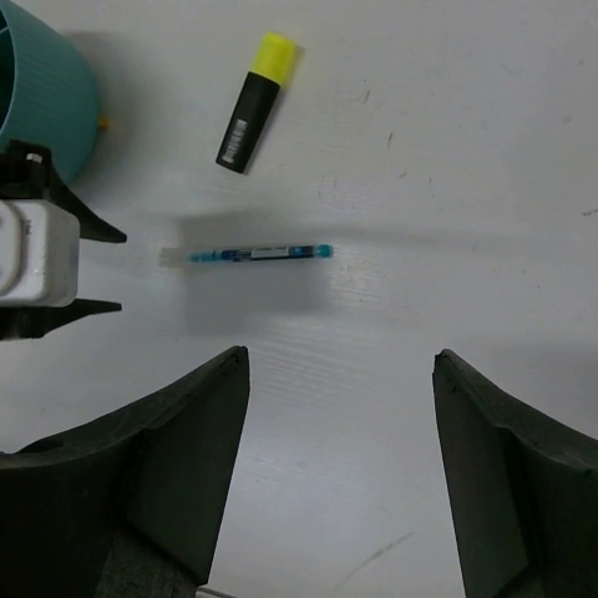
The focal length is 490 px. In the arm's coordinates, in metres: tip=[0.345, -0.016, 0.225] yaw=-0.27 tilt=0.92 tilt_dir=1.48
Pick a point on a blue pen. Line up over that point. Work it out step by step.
Blue pen: at (285, 252)
Where the gripper would land: (417, 330)
Offset right in the image ≈ -0.098 m
Offset up in the image ≈ 0.057 m
Image right, in the arm's axes = (cos(yaw), sin(yaw)) = (cos(-0.27), sin(-0.27)) = (0.964, -0.267)
Image up, in the arm's axes = (-sin(yaw), cos(yaw)) = (0.267, 0.964)
Move = offset right × image right + offset up × image up = -0.098 × (0.964, -0.267) + 0.057 × (0.267, 0.964) = (-0.079, 0.081) m
Target = tip + move = (0.345, -0.016) + (-0.079, 0.081) = (0.266, 0.065) m
Length of the move = √((-0.079)² + 0.081²) = 0.113 m
Lined up before the move (within 0.02 m)? 0.113 ≥ 0.02, so no
